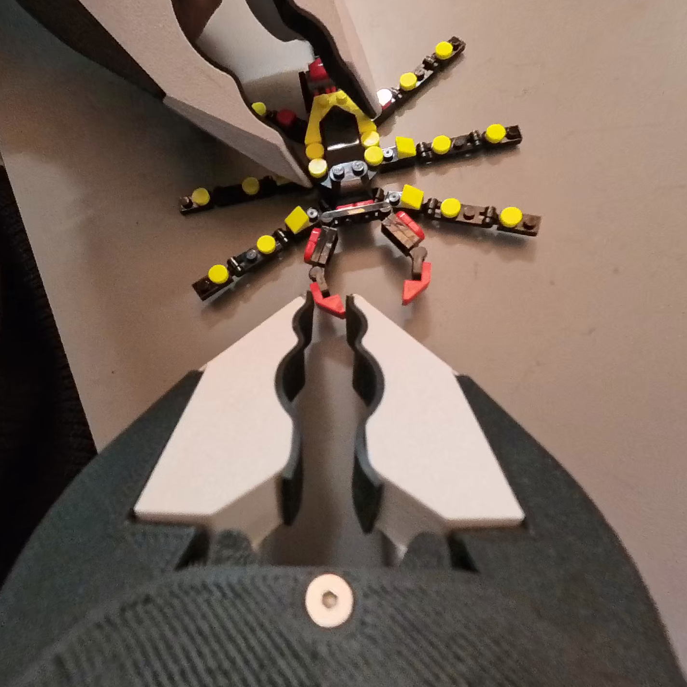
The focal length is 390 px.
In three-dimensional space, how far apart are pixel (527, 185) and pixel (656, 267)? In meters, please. 0.062 m
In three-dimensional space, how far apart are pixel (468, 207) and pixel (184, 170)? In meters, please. 0.138 m
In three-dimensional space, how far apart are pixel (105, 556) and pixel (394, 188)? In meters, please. 0.170 m
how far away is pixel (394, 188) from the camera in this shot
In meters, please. 0.179 m
